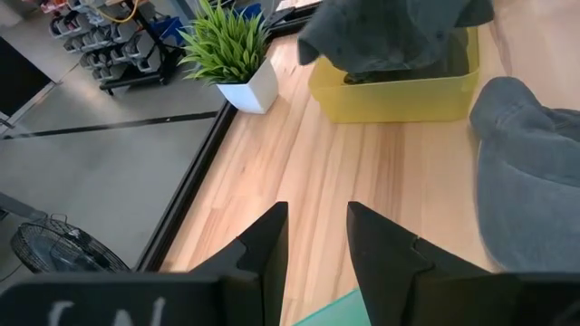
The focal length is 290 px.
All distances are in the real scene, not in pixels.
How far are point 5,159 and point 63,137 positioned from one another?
2.725 feet

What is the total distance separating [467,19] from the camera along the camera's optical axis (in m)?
0.28

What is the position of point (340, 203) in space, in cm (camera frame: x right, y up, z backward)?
(5.3, -4.1, -32.6)

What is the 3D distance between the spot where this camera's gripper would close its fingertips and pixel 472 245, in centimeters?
21.0

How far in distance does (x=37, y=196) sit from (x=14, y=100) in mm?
2376

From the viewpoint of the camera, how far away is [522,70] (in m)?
0.35

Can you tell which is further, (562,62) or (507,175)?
(562,62)

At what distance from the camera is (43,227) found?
3.428 feet

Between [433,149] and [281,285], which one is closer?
[281,285]

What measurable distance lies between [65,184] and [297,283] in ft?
9.33

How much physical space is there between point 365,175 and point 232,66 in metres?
0.24

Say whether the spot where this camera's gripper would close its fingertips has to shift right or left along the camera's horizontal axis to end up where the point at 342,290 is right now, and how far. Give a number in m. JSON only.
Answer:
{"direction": "right", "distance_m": 0.036}

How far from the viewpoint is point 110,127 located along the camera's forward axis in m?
2.81

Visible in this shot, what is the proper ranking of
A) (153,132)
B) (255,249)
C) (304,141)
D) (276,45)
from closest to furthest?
(255,249), (304,141), (276,45), (153,132)

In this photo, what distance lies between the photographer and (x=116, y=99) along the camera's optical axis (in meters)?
3.21

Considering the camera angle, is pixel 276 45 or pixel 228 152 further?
pixel 276 45

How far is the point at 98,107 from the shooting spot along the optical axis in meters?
3.24

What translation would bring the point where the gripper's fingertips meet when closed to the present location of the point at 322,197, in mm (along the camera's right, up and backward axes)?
(24, -18, -230)

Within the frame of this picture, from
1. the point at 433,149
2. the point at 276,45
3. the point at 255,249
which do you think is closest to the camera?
the point at 255,249

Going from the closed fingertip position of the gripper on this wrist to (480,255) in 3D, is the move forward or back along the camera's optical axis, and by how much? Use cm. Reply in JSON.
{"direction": "forward", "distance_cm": 13.6}

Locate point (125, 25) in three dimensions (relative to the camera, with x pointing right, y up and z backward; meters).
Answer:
(-1.509, 1.270, -2.627)

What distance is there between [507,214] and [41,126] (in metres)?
4.63

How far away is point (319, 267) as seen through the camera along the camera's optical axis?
290mm

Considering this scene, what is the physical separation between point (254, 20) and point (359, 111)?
19.9 centimetres

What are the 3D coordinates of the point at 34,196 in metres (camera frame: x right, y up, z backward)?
(-2.195, -0.255, -2.475)

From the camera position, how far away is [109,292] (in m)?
0.03

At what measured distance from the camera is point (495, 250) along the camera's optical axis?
0.23 m
